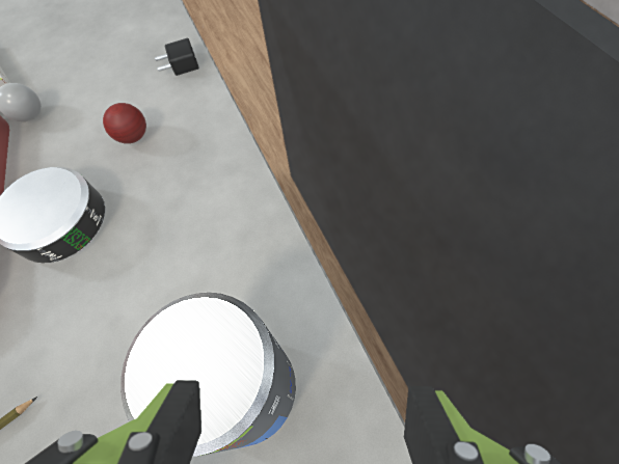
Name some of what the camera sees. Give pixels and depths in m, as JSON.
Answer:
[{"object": "can", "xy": [221, 364], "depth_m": 0.172}, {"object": "charger", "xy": [179, 57], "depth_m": 0.417}, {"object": "ball", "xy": [124, 123], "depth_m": 0.359}]

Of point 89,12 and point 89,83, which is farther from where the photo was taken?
point 89,12

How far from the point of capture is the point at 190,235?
0.333 meters

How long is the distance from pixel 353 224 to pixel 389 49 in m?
0.440

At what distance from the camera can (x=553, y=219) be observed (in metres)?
0.274

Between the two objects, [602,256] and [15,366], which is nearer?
[602,256]

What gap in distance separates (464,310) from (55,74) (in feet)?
1.906

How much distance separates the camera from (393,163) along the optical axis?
0.485 meters

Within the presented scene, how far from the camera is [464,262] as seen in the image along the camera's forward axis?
0.418 meters

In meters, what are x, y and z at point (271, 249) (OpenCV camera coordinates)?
(-0.032, 0.015, 0.321)

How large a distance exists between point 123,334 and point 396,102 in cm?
35.2

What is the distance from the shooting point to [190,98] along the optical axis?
41.6 centimetres

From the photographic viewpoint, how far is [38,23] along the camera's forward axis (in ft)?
1.659

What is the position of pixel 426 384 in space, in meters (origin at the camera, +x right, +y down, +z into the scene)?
(0.242, 0.317, 0.775)

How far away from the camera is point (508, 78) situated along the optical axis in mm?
259

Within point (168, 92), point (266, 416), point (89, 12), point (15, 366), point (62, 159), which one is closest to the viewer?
point (266, 416)

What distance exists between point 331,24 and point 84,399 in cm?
48.5

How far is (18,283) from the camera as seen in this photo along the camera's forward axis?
32.2 centimetres
